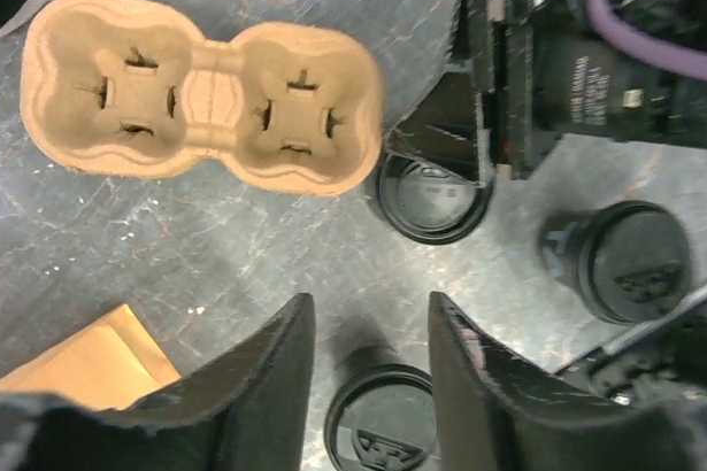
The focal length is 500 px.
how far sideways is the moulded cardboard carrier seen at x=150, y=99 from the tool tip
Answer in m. Left by 0.151 m.
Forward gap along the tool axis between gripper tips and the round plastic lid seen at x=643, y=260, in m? 0.126 m.
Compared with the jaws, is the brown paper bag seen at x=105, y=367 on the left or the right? Left.
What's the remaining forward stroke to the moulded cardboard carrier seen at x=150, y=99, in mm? 211 mm.
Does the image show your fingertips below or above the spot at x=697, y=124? Below.
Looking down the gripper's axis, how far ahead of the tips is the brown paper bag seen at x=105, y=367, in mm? 57 mm.
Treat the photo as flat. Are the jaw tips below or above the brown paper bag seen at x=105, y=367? Above.
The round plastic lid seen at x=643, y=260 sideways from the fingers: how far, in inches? Right by 7.4 in.
